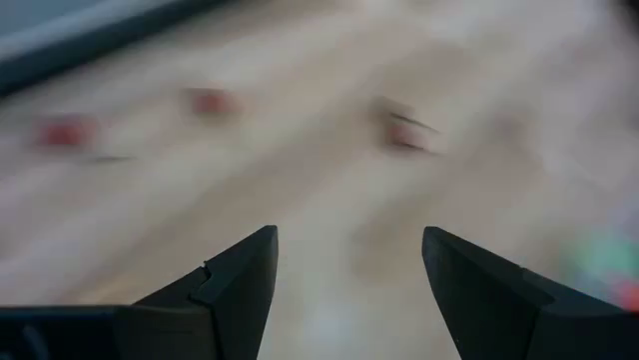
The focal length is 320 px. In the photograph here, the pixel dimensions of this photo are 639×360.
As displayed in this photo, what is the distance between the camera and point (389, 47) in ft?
1.089

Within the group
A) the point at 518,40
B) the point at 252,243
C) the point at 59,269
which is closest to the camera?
the point at 252,243

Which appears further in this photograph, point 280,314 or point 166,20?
point 166,20

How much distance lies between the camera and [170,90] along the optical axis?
259 mm

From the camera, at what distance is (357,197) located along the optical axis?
0.914 ft

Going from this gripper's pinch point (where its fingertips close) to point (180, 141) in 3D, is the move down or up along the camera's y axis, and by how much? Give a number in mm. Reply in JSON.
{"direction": "up", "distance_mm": 52}

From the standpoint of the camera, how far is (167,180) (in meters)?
0.241

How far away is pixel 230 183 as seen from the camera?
0.253 meters

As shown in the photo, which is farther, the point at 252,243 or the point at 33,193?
the point at 33,193

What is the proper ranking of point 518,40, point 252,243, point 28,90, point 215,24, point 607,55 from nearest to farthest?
1. point 252,243
2. point 28,90
3. point 215,24
4. point 518,40
5. point 607,55

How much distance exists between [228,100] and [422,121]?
185 millimetres

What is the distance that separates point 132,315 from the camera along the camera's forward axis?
0.037 m

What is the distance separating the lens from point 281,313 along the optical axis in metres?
0.238

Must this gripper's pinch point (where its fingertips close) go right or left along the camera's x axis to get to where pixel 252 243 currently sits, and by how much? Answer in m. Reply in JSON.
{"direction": "left", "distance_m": 0.029}

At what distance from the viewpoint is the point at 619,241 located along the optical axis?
35.0 cm

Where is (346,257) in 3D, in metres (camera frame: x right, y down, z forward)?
(0.020, 0.060, 0.263)

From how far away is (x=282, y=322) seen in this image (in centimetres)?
23.7

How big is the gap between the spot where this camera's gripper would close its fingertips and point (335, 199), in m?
0.164

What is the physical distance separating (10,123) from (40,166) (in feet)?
0.122

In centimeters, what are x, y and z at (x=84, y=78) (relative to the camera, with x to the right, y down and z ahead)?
(-18.1, -8.0, 24.3)

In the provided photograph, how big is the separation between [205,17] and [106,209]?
18.0 centimetres

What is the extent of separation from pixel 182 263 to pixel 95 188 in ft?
0.266

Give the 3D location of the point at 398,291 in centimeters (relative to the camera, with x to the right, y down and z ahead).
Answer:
(6.4, 8.9, 26.7)

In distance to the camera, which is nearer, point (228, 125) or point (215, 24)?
point (228, 125)

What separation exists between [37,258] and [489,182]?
0.374 m

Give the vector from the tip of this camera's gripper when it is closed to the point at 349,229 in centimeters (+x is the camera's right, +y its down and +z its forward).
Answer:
(1.3, 1.9, 16.0)

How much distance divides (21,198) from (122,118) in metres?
0.082
